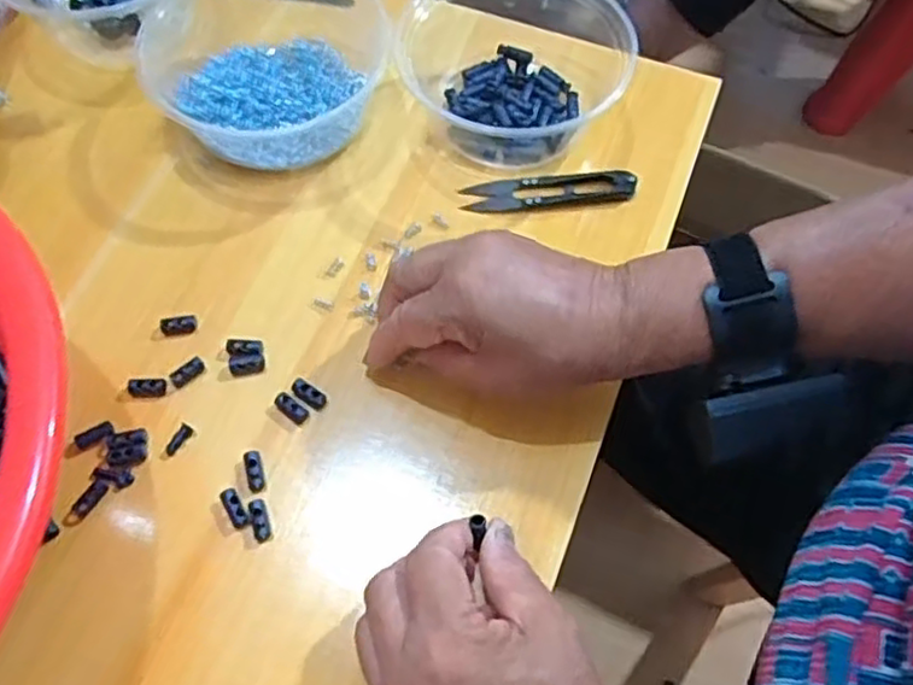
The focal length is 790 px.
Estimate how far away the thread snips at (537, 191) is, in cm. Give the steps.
Endpoints: (459, 193), (637, 177)
True size ~ 10.6 cm
Size in the image = sqrt((637 - 459)**2 + (193 - 177)**2) = 179 px
Distance = focal length * true size / size in the image = 790 * 10.6 / 179 = 46.8 cm
